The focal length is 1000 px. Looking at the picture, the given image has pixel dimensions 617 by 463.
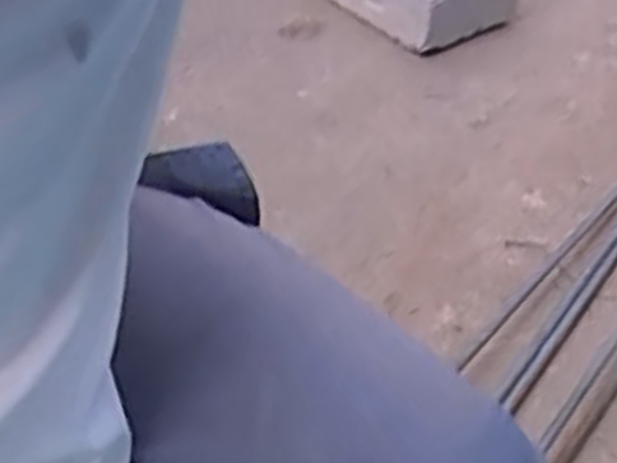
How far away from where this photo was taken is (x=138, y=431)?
0.341 m

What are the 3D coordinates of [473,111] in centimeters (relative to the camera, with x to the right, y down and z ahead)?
(16.6, -12.0, 100.1)

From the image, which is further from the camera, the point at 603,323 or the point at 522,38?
the point at 522,38

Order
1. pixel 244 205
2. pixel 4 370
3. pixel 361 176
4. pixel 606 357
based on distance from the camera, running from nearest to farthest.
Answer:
pixel 4 370 → pixel 244 205 → pixel 606 357 → pixel 361 176

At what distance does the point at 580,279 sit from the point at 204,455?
0.565 m

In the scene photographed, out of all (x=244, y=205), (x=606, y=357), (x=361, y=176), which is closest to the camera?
(x=244, y=205)

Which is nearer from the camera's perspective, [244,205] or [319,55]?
[244,205]

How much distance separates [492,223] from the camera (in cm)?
89.2

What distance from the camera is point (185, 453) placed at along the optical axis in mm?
336

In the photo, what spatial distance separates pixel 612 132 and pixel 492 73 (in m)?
0.142

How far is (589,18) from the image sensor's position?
3.841 feet

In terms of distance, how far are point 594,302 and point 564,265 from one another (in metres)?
0.045

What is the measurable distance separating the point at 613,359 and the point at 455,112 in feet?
1.102

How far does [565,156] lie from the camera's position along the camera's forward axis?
983 mm

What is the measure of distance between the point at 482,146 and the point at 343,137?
0.135 m

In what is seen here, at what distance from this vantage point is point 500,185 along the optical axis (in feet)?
3.089

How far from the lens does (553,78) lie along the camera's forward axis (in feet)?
3.528

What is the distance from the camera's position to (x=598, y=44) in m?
1.120

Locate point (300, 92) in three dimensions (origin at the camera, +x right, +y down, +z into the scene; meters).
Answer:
(-0.008, -0.143, 1.025)

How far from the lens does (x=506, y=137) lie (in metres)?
0.997

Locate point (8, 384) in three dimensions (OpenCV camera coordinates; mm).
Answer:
(-86, 44, 287)

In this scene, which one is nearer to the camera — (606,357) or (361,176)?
(606,357)

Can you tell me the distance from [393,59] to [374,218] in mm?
247
